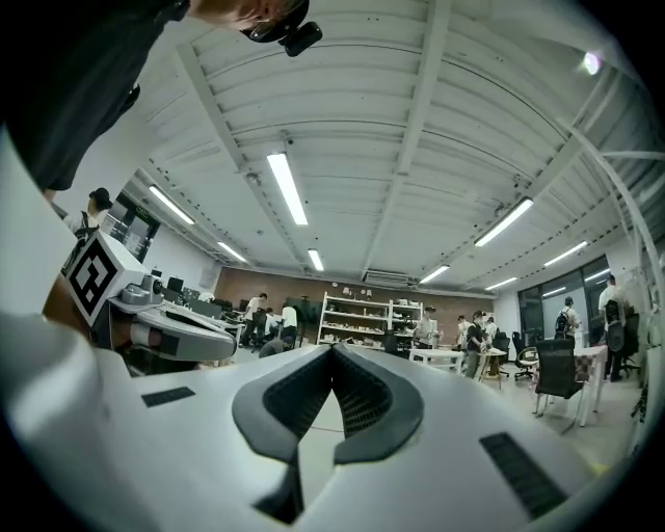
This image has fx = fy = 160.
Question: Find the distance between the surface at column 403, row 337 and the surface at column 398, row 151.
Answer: ~4403 mm

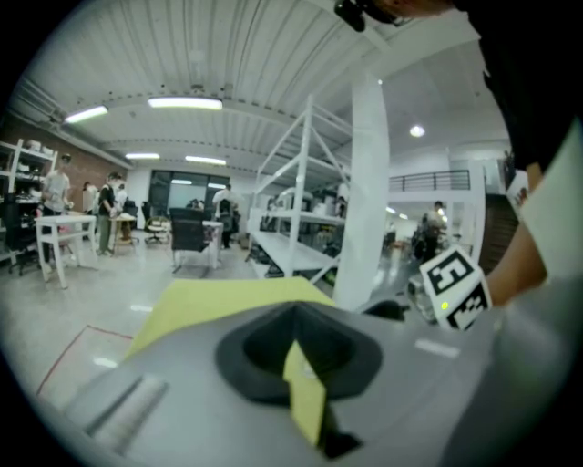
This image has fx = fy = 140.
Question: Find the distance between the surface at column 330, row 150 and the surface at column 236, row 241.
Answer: ~4172 mm

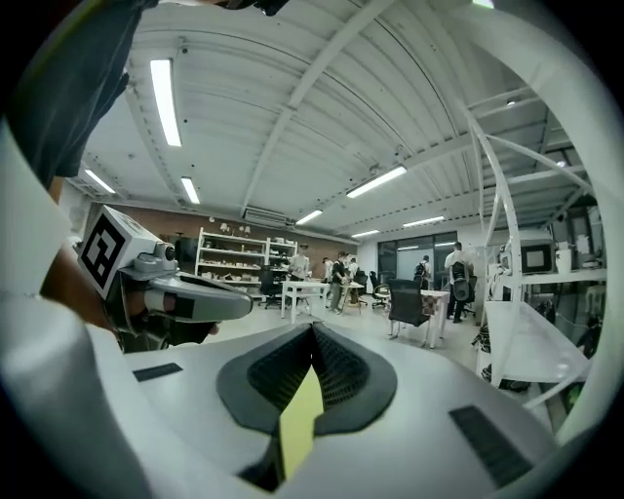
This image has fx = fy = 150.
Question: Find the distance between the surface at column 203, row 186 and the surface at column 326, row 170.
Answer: ~2883 mm

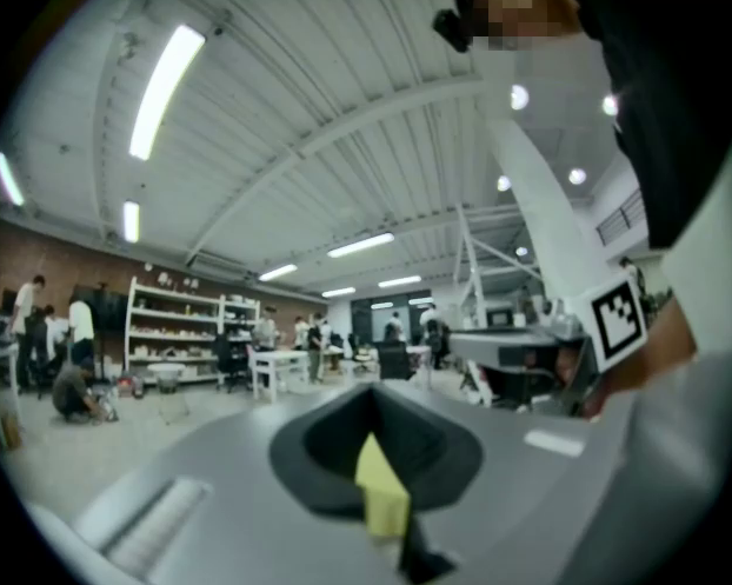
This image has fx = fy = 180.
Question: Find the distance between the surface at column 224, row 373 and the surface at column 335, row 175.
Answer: ~3987 mm

